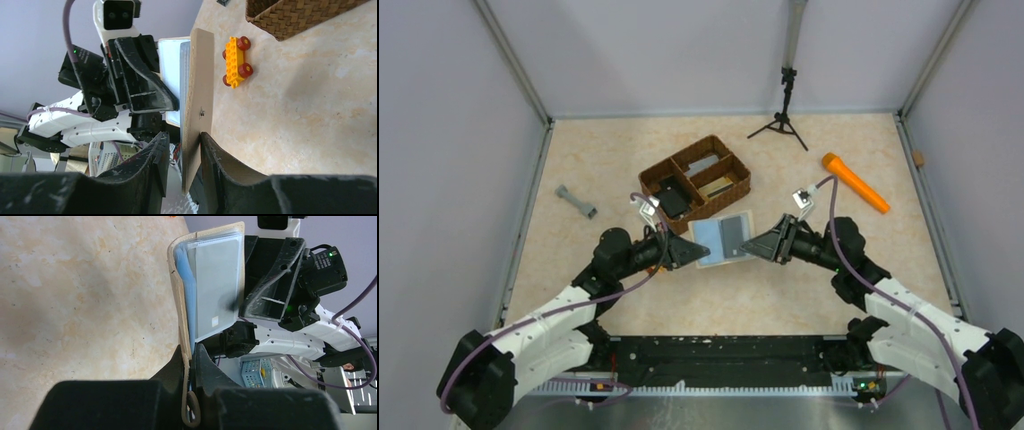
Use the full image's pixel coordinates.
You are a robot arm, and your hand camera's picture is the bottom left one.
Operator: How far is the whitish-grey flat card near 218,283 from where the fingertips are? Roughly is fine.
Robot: The fingertips are 7 cm from the whitish-grey flat card near 218,283.
